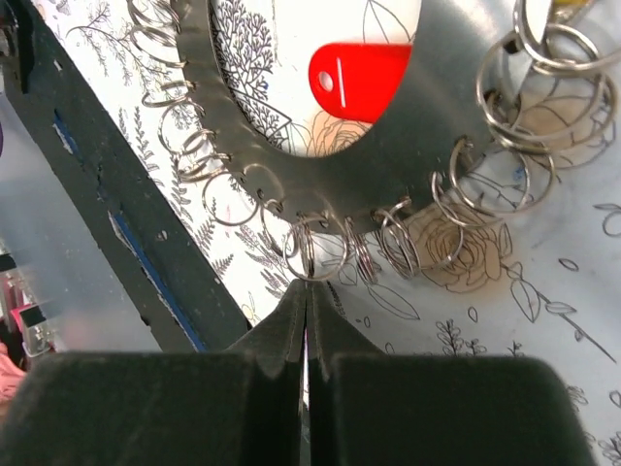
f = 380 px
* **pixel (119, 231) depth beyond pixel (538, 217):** 0.174 m
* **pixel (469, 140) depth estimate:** 0.092 m
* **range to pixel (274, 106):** 0.137 m
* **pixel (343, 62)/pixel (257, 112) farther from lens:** Pixel (257, 112)
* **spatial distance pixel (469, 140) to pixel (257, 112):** 0.082 m
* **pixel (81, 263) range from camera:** 0.359 m
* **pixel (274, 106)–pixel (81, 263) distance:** 0.310 m
